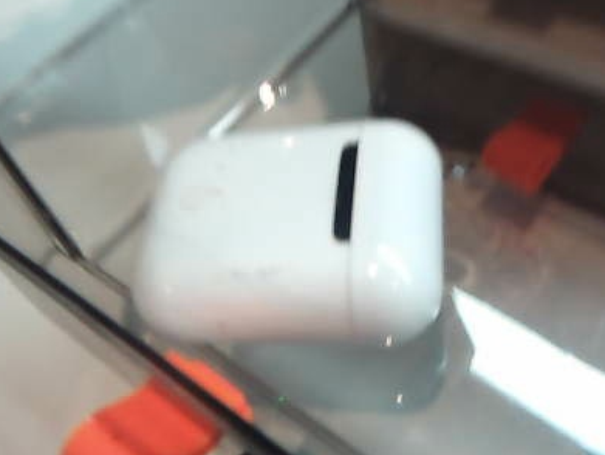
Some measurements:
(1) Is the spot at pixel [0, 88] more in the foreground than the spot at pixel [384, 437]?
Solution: No.
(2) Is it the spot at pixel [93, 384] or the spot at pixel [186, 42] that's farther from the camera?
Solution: Probably the spot at pixel [93, 384].
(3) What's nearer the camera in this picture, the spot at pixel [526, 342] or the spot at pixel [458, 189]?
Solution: The spot at pixel [526, 342] is in front.
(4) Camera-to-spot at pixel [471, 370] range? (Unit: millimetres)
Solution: Around 183 mm.
